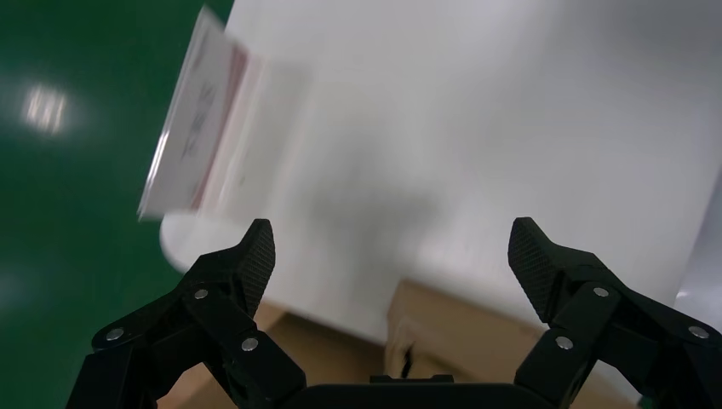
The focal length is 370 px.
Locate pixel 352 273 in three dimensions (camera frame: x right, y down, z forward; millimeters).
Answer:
(-11, 68, 396)

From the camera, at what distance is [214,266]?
0.399 ft

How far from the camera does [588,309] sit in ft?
0.310

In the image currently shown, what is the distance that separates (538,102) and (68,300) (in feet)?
1.839

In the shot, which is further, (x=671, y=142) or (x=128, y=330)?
(x=671, y=142)

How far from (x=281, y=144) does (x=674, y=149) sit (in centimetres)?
40.3

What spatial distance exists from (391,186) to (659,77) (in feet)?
0.948

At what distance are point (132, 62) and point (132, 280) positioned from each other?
24.3 cm

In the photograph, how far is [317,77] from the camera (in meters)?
0.381

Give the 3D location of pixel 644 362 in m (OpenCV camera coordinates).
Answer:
(0.073, 0.040, 0.095)

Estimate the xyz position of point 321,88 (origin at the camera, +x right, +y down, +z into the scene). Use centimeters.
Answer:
(-4.2, -12.5, 38.2)

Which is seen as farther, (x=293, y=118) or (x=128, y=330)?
(x=293, y=118)

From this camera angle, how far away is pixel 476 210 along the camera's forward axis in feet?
1.288

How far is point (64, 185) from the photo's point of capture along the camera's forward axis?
0.410 m

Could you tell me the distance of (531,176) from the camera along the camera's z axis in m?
0.389

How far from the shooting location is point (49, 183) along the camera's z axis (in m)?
0.410

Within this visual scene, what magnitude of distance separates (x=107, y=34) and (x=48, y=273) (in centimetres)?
27.7

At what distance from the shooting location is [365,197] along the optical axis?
39.0 cm

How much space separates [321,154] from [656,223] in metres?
0.360

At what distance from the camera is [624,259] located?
0.394m

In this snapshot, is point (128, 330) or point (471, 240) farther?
point (471, 240)
